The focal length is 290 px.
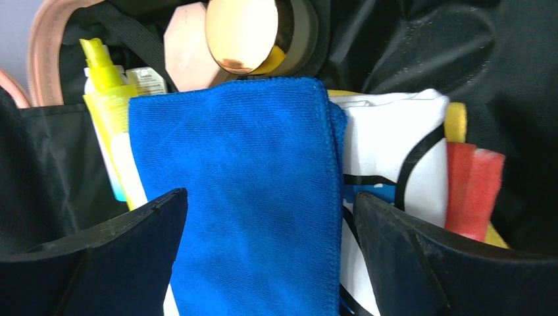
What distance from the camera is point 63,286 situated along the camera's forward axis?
6.3cm

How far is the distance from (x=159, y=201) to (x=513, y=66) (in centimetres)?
19.1

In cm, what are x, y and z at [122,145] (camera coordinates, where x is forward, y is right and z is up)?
(20.9, -11.2, 1.2)

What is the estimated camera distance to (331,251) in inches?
5.65

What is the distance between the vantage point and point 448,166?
13.6cm

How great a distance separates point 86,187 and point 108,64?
0.141 metres

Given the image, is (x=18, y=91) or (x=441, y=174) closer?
(x=441, y=174)

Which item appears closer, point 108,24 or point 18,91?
point 108,24

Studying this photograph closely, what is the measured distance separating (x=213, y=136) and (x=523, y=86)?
167 mm

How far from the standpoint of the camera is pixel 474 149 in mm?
136

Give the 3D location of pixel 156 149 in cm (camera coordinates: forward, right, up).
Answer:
(18.5, -7.7, 0.8)

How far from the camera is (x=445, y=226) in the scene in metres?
0.136

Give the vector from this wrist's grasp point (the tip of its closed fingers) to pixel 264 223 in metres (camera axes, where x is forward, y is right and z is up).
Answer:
(0.015, -0.003, -0.018)

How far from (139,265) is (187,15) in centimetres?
17.5

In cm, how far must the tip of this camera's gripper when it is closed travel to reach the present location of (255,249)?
4.4

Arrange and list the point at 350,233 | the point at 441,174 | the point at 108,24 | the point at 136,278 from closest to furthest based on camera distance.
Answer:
the point at 136,278, the point at 441,174, the point at 350,233, the point at 108,24

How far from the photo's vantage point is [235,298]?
192 millimetres

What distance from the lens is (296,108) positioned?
0.439ft

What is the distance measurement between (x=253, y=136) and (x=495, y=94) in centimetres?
13.9

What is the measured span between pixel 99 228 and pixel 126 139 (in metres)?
0.133

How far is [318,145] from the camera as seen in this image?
5.22 inches

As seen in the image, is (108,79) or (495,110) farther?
(108,79)

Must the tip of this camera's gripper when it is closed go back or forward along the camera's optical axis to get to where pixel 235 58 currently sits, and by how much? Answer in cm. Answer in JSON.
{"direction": "forward", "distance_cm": 1.9}

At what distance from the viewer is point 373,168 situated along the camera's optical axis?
133 mm

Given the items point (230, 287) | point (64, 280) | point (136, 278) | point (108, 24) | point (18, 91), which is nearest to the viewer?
point (64, 280)

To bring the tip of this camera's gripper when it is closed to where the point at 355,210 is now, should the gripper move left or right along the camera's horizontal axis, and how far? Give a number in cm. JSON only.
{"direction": "right", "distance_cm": 4.4}

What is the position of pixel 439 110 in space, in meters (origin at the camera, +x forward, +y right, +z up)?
(0.116, 0.068, 0.020)
